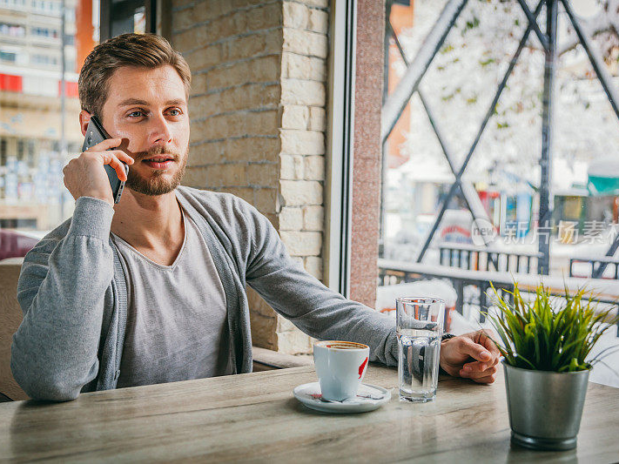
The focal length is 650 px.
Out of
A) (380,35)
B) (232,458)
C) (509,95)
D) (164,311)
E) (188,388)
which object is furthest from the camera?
(380,35)

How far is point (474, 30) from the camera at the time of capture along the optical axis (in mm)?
2223

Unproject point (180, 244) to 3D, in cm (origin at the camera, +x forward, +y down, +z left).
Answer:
(155, 3, 30)

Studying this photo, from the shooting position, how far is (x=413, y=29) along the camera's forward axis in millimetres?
2442

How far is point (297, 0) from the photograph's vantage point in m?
2.25

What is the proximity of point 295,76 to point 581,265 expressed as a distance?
1.12 meters

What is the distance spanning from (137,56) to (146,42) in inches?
2.6

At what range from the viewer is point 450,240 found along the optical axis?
7.58ft

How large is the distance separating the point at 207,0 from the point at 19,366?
1823 mm

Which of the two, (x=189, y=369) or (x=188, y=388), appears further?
(x=189, y=369)

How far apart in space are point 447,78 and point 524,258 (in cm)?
71

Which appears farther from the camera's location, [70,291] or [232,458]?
[70,291]

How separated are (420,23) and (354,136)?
0.48 m

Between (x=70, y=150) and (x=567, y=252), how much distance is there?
2131 millimetres

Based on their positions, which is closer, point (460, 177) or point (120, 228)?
point (120, 228)

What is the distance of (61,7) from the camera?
2876mm

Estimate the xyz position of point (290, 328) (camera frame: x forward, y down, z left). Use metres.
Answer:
(2.30, 0.34, 0.07)

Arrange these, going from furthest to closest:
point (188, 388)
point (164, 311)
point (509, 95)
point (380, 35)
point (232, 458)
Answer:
point (380, 35), point (509, 95), point (164, 311), point (188, 388), point (232, 458)

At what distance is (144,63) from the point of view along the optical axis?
59.2 inches

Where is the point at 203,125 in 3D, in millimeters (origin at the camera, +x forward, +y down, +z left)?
(2594, -420, 420)

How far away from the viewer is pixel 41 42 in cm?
290

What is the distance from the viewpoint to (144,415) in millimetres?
943

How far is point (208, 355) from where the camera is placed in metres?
1.53
